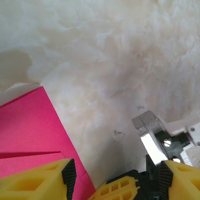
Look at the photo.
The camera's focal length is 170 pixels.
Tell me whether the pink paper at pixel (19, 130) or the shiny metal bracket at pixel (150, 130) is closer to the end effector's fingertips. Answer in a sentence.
Closer one's the shiny metal bracket.
